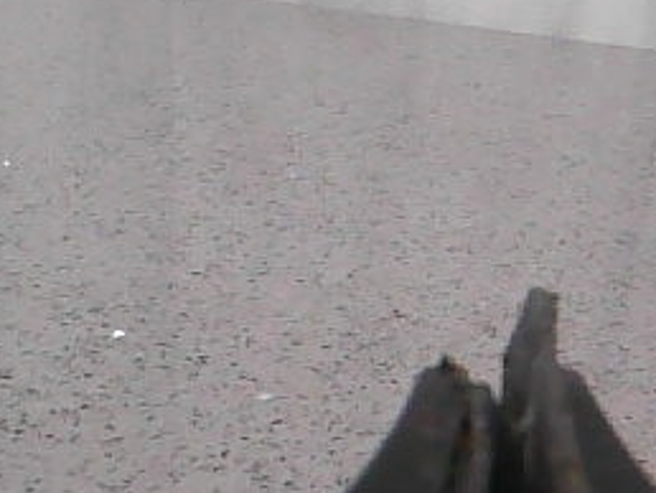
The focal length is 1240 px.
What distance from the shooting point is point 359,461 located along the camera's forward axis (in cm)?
31.0

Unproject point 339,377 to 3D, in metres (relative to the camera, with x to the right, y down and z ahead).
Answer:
(0.003, 0.036, 0.349)

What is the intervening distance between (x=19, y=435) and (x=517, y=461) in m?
0.222

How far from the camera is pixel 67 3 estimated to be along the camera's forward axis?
741 millimetres

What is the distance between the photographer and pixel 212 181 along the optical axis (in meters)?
0.484

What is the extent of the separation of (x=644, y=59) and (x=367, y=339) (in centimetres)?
42.5

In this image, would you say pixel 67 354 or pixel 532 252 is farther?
pixel 532 252

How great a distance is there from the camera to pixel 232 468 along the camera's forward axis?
0.305m

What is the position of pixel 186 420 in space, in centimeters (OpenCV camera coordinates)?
(-3.4, 4.3, 32.5)

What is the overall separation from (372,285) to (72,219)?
108 mm

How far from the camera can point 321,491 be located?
0.297m

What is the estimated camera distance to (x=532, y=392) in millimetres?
116

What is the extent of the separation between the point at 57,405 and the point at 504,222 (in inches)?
7.65

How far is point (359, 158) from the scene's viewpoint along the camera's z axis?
0.520 m

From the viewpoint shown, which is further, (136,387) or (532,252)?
(532,252)

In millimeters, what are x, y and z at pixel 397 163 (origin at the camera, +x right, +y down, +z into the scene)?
(29, -34, 520)

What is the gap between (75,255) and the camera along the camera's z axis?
1.361 ft

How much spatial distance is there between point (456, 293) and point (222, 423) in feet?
0.354

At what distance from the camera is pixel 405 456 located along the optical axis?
10.3 centimetres

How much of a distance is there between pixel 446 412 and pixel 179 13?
2.126 ft
